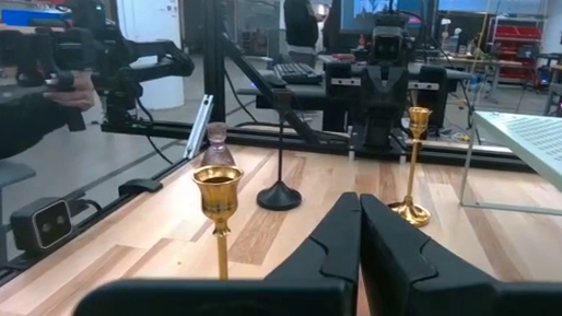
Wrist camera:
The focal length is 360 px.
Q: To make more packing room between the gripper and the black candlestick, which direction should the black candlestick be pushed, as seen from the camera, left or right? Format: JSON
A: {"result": "left"}
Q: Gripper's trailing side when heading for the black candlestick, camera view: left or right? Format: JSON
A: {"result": "right"}
